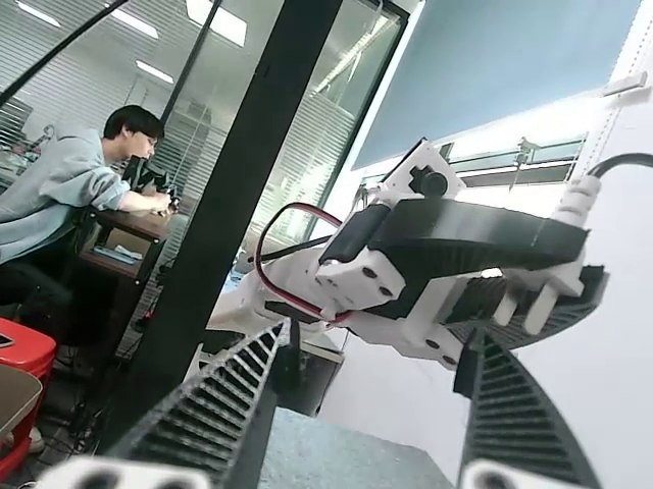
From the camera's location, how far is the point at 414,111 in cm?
202.1

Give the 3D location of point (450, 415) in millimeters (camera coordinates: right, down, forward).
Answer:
(234, 348, 945)

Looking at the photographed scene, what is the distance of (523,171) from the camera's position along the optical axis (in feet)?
3.653

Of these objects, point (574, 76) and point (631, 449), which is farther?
point (574, 76)

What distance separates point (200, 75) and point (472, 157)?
1.724m

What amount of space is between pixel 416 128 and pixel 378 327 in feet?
5.935

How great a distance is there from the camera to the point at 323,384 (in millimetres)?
1569

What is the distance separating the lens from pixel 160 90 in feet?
8.041

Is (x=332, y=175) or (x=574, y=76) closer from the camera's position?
(x=574, y=76)

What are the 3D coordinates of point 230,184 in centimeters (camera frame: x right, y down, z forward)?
(-5.0, -2.9, 21.7)

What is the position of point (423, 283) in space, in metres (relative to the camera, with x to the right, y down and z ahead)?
(0.034, 0.015, 0.175)

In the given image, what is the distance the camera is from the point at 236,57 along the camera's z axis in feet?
8.393

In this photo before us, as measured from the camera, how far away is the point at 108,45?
236.2 cm

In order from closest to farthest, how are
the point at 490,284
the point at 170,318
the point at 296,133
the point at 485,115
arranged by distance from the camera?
the point at 490,284
the point at 170,318
the point at 485,115
the point at 296,133

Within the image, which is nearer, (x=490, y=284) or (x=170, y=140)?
(x=490, y=284)

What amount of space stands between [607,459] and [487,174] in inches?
32.57

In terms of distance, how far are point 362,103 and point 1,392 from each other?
2.616 metres

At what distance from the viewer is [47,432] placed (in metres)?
1.690

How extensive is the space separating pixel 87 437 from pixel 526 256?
199.5 cm

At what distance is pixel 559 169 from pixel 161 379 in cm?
97.5

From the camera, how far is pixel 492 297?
0.162 m

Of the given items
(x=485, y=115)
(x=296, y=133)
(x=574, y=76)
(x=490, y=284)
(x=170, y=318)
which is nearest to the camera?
(x=490, y=284)

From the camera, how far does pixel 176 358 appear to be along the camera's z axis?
213mm
